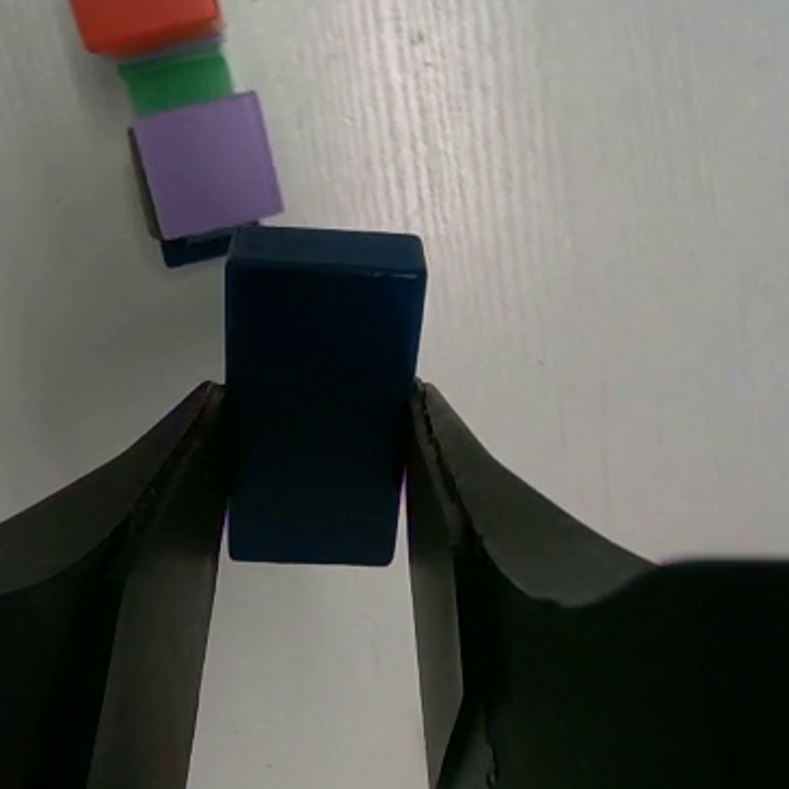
Counting pixel columns from the left edge, does the purple cube at 204,154 come before the middle column? Answer in JSON.
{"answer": "yes"}
To shift a digital zoom from framing the dark blue block at 323,305 to framing the purple cube at 204,154, which horizontal direction must the view pan in the image, right or left? Answer in JSON.
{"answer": "left"}
For a loop over y counting up from 0 in top-left-origin pixel coordinates, which is reached first, the dark blue block at 323,305 or the purple cube at 204,154? Answer in JSON.
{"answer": "the purple cube"}
